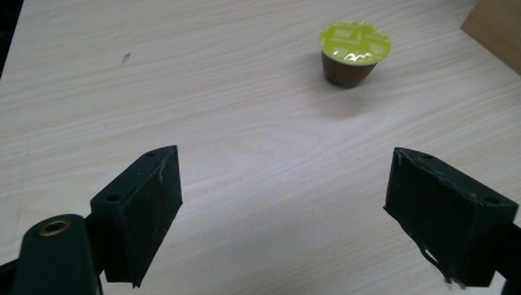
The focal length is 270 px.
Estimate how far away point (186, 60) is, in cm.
25.2
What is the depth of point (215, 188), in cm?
17.7
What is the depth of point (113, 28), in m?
0.29
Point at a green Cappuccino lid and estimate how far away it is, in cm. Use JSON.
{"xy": [355, 43], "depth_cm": 19.9}
